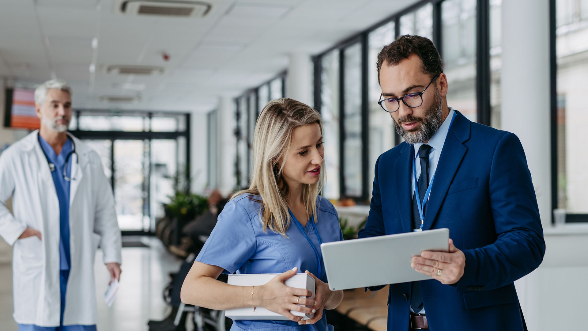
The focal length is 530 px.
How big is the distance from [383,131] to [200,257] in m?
4.67

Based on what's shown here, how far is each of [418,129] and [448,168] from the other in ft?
0.50

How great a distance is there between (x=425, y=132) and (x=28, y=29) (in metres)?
5.86

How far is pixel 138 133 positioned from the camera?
13766 millimetres

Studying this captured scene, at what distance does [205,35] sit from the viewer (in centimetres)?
647

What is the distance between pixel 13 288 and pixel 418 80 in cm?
230

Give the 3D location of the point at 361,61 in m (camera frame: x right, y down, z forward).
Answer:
(0.82, -1.26, 6.46)

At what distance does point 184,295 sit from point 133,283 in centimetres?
609

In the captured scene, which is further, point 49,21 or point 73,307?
point 49,21

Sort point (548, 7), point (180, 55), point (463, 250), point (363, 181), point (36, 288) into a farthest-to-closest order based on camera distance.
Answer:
point (180, 55) → point (363, 181) → point (548, 7) → point (36, 288) → point (463, 250)

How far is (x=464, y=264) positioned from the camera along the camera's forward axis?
4.21 ft

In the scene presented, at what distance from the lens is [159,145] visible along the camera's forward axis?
551 inches

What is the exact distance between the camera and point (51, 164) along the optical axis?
277 cm

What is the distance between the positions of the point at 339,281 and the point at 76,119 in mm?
13289

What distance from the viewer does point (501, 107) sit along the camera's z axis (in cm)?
395

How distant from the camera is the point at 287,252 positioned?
1.56 metres

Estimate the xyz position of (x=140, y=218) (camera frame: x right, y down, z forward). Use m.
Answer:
(-3.95, 1.35, 13.75)

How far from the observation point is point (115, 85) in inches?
397

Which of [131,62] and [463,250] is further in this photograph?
[131,62]

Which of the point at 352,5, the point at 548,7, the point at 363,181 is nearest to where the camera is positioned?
the point at 548,7

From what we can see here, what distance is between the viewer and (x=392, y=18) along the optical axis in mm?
5688

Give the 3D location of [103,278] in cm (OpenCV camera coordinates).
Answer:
(-271, 161, 757)

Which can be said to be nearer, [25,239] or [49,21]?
[25,239]
